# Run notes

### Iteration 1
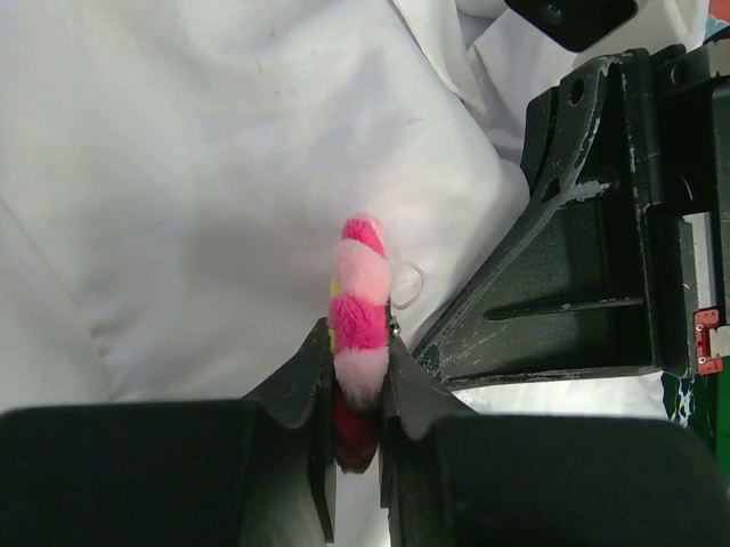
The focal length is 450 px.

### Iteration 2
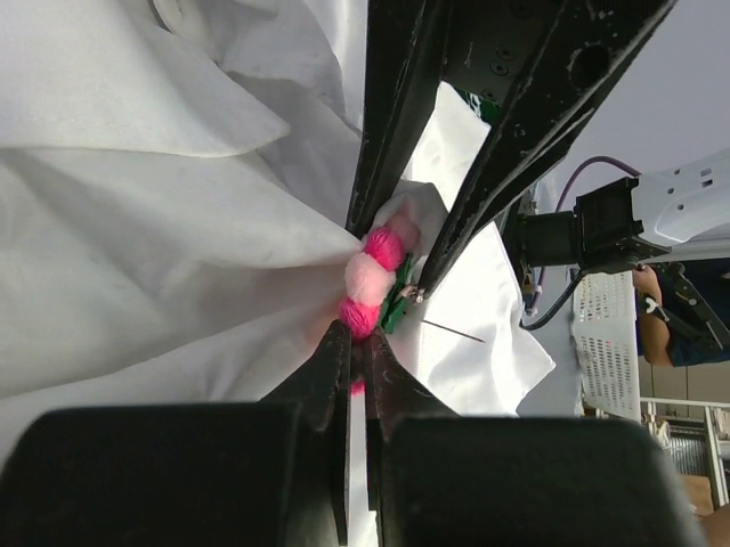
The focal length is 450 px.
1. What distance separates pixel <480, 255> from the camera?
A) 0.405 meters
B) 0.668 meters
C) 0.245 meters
A) 0.405 meters
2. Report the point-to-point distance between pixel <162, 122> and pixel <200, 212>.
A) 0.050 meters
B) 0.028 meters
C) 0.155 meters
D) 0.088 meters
B) 0.028 meters
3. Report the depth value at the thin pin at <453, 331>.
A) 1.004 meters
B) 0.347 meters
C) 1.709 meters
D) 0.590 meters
B) 0.347 meters
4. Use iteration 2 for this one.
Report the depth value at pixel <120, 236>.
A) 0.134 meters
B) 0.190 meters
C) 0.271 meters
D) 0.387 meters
A) 0.134 meters
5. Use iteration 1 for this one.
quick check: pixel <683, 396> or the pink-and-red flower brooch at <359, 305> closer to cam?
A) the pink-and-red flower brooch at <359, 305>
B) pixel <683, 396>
A) the pink-and-red flower brooch at <359, 305>
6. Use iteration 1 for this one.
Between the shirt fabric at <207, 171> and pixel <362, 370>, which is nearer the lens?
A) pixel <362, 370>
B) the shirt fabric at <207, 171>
A) pixel <362, 370>
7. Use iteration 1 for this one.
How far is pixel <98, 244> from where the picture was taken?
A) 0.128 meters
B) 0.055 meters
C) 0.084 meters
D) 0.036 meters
A) 0.128 meters
